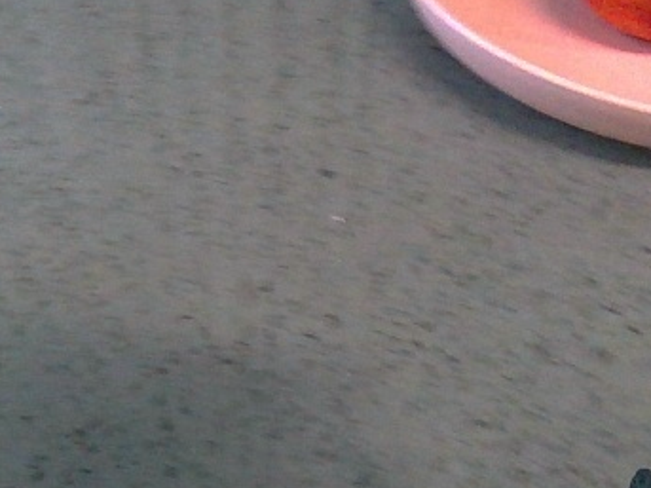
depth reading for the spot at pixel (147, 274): 19.5 cm.
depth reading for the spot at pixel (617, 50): 26.1 cm.
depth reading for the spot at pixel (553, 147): 23.7 cm.
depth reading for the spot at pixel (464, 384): 17.5 cm.
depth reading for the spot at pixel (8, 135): 23.7 cm.
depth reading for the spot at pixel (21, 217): 20.9 cm.
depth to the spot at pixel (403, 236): 20.9 cm.
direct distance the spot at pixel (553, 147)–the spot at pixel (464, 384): 9.3 cm.
